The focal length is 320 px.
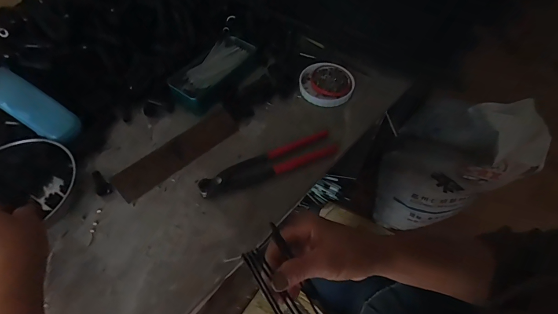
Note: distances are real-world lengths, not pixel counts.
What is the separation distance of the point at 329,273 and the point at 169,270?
183 millimetres

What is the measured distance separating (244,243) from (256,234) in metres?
0.019

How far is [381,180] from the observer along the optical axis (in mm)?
1123

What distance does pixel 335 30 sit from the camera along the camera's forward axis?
0.708 metres

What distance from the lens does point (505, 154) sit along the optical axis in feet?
2.703

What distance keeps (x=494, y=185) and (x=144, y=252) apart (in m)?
0.903

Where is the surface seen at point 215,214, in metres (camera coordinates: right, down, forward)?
(-0.081, 0.074, 0.404)

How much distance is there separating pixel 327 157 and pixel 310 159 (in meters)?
0.026

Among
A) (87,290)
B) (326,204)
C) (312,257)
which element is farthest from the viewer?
(326,204)

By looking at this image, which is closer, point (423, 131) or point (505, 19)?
point (505, 19)

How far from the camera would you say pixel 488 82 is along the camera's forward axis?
764 mm

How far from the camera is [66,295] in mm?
347

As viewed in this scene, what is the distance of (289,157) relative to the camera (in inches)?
17.42

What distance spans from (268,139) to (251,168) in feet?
0.235

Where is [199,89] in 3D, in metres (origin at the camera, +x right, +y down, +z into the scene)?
(-0.123, -0.105, 0.490)

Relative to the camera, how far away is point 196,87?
49.4 cm

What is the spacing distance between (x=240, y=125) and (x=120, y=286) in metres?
0.262

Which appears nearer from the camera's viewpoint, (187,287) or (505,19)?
(187,287)

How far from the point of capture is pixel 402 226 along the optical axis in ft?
4.008

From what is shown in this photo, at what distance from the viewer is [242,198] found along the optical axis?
0.414 meters

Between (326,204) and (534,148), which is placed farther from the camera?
(326,204)

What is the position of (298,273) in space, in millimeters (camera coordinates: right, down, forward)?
(19, 114, 309)

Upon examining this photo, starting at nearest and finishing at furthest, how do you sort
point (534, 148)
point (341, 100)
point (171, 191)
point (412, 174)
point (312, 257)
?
1. point (312, 257)
2. point (171, 191)
3. point (341, 100)
4. point (534, 148)
5. point (412, 174)
